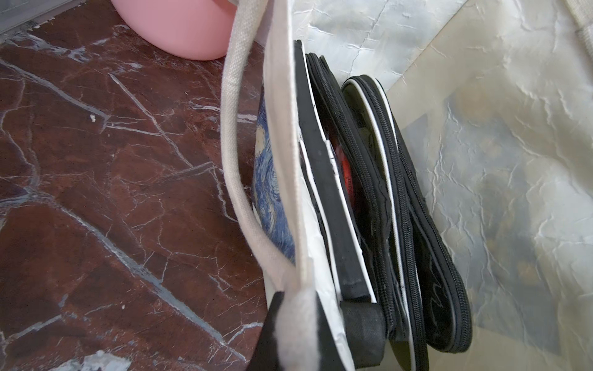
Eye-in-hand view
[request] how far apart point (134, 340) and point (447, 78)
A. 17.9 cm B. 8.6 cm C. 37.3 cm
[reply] C.
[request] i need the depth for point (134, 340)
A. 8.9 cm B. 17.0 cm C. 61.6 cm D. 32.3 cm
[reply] B.
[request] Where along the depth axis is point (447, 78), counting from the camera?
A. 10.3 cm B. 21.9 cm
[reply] B.
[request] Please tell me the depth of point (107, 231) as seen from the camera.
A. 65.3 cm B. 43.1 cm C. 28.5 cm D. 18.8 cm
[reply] D.
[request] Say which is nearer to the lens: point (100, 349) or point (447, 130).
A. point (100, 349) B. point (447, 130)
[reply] A.
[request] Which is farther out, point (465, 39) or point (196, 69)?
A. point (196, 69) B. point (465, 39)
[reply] A.
